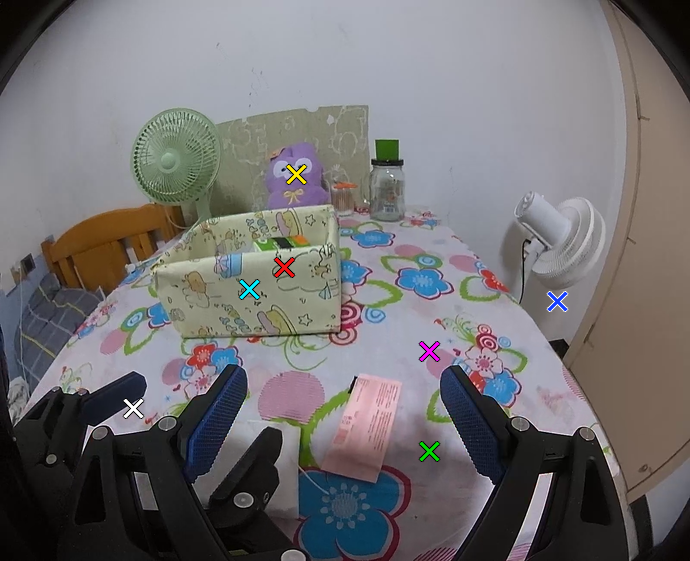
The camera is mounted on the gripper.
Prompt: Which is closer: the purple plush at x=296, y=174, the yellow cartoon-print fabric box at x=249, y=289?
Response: the yellow cartoon-print fabric box

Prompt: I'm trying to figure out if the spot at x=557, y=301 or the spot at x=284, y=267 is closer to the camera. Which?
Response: the spot at x=284, y=267

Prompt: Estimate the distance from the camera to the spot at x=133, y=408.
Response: 18.7 centimeters

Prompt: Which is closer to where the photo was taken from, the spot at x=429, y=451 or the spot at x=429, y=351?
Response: the spot at x=429, y=451

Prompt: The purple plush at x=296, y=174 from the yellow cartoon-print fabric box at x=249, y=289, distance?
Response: 41.1 centimeters

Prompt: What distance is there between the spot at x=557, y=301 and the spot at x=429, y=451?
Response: 115.7 centimeters

